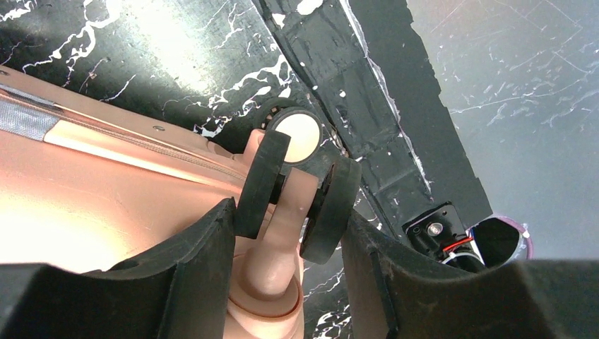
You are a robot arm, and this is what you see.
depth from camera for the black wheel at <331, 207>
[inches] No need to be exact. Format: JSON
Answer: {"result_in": 5}
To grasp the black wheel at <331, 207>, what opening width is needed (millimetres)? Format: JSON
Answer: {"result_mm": 17}
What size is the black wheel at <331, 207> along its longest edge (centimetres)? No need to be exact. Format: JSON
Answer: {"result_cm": 5}
